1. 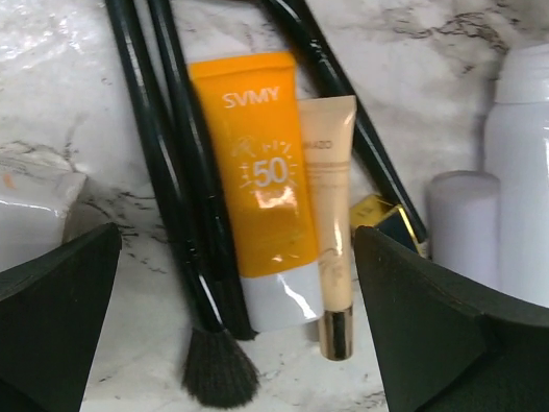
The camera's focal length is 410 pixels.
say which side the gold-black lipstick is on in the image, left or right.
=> right
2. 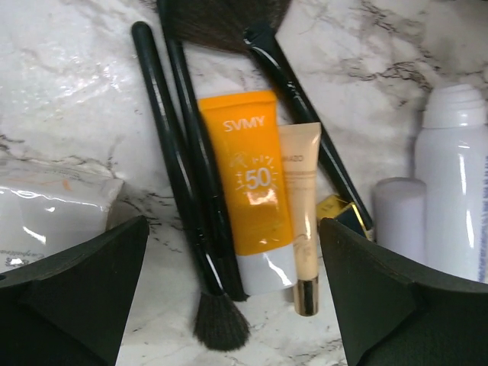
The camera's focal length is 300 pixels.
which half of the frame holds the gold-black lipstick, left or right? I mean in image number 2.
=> right
